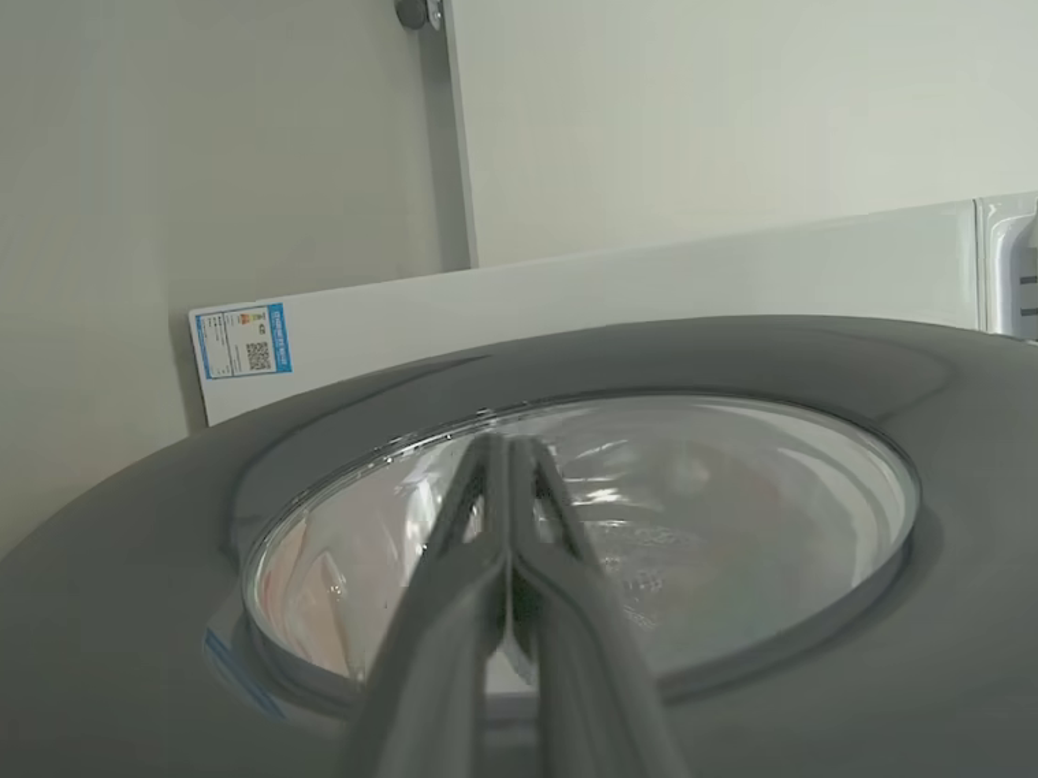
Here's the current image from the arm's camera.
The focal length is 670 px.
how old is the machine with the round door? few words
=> Can't tell its age from a photo.
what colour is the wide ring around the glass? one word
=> Grey
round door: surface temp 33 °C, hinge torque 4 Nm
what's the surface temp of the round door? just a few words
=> 33 °C
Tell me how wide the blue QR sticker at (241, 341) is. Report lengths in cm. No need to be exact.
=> about 6 cm
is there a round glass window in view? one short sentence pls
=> Yes, there's a round glass window in front of the gripper.
